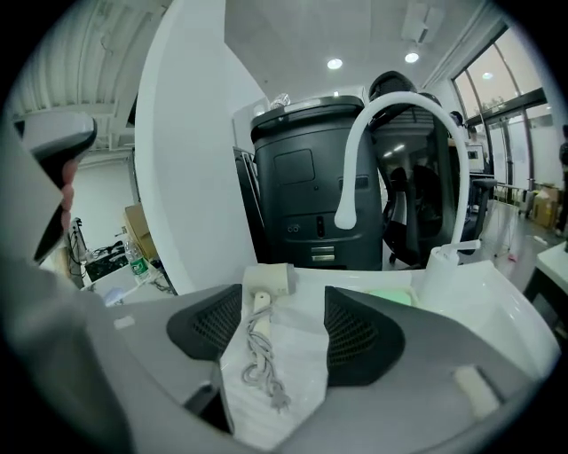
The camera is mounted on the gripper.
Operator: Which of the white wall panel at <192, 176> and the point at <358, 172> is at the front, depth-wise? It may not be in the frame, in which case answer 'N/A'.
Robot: white wall panel at <192, 176>
